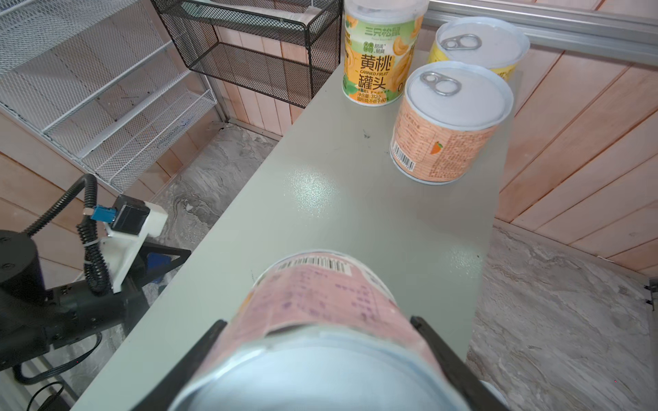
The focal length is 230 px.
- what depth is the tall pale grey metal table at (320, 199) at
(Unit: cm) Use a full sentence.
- Seen from the camera, the tall pale grey metal table at (320, 199) lies at a depth of 21.1 centimetres.
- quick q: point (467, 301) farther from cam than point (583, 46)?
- nope
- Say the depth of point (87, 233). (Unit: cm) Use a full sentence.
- The estimated depth of point (87, 233) from the camera is 22.7 centimetres.
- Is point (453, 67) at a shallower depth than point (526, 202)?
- yep
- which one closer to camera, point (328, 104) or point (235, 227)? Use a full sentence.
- Comparing how far point (328, 104) and point (235, 227) are from the camera, the nearer is point (235, 227).
